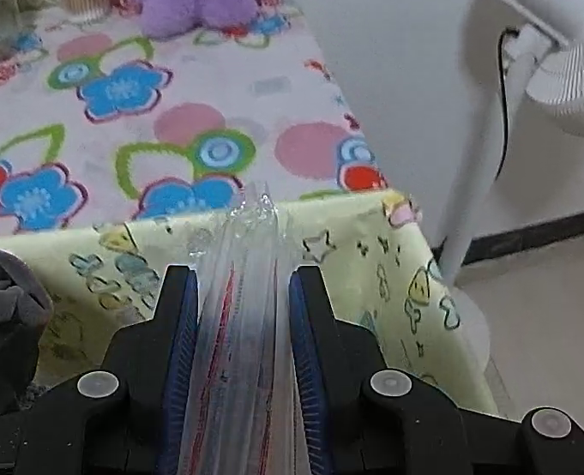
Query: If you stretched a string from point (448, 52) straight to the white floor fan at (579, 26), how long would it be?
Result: Approx. 24.5 centimeters
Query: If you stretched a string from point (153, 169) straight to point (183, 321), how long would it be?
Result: Approx. 26.3 centimeters
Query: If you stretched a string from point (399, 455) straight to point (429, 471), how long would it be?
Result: Approx. 0.7 centimeters
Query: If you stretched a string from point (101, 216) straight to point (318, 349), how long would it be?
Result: Approx. 25.7 centimeters
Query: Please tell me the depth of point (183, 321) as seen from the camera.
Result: Approx. 10.0 centimeters
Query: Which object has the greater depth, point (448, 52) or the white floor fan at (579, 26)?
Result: Point (448, 52)
